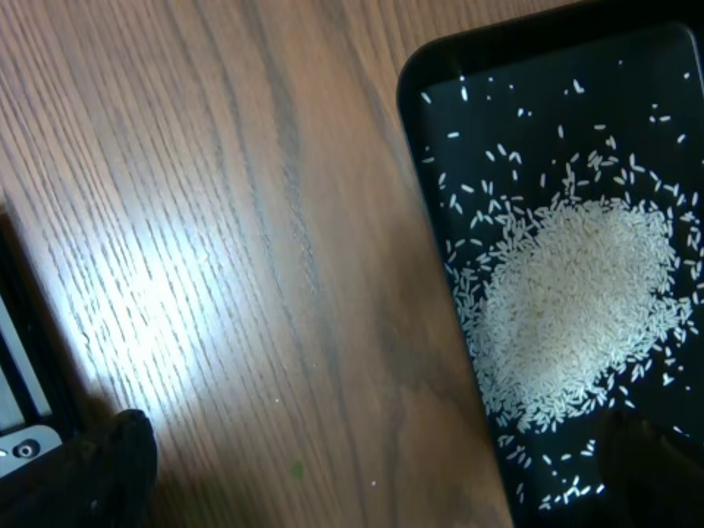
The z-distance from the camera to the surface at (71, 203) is 24.2 centimeters.
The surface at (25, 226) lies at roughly 24.2 centimeters from the camera.
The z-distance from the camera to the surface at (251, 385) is 25.6 centimeters.
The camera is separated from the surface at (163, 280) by 24.8 centimeters.
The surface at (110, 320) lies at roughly 24.9 centimeters from the camera.
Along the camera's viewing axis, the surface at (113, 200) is 24.3 centimeters out.
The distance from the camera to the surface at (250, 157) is 24.5 centimeters.
